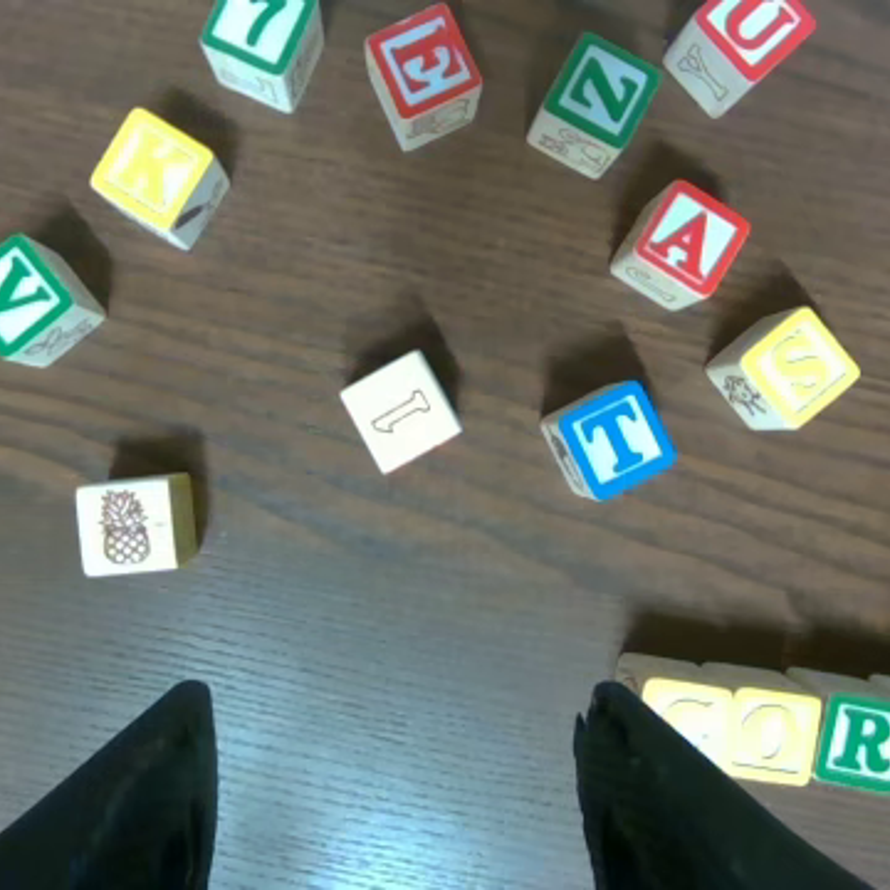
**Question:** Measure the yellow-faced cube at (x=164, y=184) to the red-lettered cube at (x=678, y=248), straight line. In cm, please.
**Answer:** The distance is about 16.7 cm.

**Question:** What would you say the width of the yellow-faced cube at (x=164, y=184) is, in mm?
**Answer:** Around 38 mm, I'd say.

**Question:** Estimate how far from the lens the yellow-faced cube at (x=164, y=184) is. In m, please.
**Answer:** Looks like 0.256 m.

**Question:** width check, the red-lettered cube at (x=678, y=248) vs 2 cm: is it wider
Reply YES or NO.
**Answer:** YES

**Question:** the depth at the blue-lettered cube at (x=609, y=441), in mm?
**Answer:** The camera is 260 mm from the blue-lettered cube at (x=609, y=441).

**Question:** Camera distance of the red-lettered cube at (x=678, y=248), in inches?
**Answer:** Around 10.2 in.

